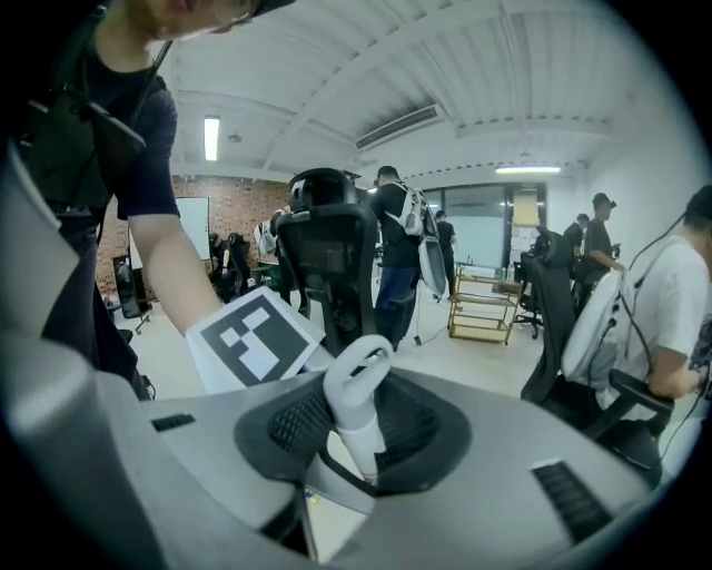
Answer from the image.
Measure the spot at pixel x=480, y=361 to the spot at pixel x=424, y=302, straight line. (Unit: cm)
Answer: 164 cm
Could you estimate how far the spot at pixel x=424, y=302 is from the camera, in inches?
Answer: 112 in
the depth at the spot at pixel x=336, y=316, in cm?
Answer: 75 cm
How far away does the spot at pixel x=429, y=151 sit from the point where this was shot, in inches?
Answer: 109 in
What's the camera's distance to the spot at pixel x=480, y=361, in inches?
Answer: 49 in
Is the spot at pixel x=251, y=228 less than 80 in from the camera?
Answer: No
